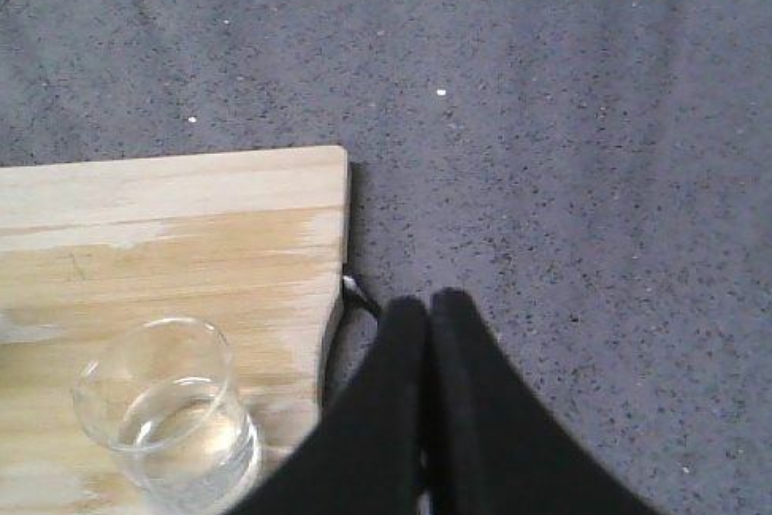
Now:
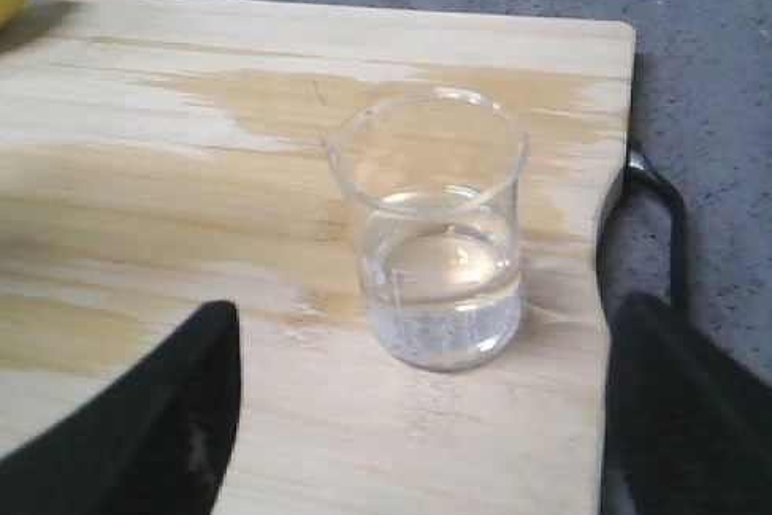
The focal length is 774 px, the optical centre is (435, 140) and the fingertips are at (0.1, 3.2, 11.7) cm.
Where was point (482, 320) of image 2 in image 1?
[229, 478]
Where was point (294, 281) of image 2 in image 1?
[75, 470]
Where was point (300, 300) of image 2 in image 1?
[83, 487]
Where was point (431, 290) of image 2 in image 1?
[186, 467]
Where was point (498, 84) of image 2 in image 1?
[235, 230]
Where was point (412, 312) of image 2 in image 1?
[173, 491]
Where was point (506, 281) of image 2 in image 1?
[242, 443]
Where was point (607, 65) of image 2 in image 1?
[325, 194]
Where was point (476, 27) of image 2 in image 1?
[213, 169]
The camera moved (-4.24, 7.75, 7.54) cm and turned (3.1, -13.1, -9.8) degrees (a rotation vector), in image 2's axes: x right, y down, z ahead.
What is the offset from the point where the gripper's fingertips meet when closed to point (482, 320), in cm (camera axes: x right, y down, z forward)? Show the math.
In image 1: (229, 478)
Lens distortion: small
Without the rotation = (229, 478) rotated by (-3.1, 13.1, 9.8) degrees = (351, 489)
Disparity in y = 489 - 320 = 169 px
Pixels from centre = 489 - 140 = 349 px
Depth = (focal length × move down - pixels from centre × move ahead) / disparity = (774 × 7.75 - 349 × 7.54) / 169 = (5998.5 - 2631.46) / 169 = 3367.04 / 169 = 19.9 cm
Right of the camera = (x - centre x) × depth / focal length = (482 - 435) × 19.9 / 774 = 1.2 cm
Down from the camera = (y - centre y) × depth / focal length = (320 - 140) × 19.9 / 774 = 4.6 cm
From the fingertips = (right, down, depth) - fingertips = (1.2, 4.6, 19.9) - (0.1, 3.2, 11.7) = (1.1, 1.4, 8.2) cm
Is that point where the fingertips would close? no
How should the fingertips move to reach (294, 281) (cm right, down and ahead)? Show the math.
In image 1: (75, 470)
Lens distortion: small
Without the rotation = (75, 470) rotated by (-3.1, 13.1, 9.8) degrees = (217, 443)
Disparity in y = 443 - 281 = 162 px
Pixels from centre = 443 - 140 = 303 px
Depth = (focal length × move down - pixels from centre × move ahead) / disparity = (774 × 7.75 - 303 × 7.54) / 162 = (5998.5 - 2284.62) / 162 = 3713.88 / 162 = 22.9 cm
Right of the camera = (x - centre x) × depth / focal length = (294 - 435) × 22.9 / 774 = -4.2 cm
Down from the camera = (y - centre y) × depth / focal length = (281 - 140) × 22.9 / 774 = 4.2 cm
From the fingertips = (right, down, depth) - fingertips = (-4.2, 4.2, 22.9) - (0.1, 3.2, 11.7) = (-4.3, 1.0, 11.2) cm
Is that point where the fingertips would close? no
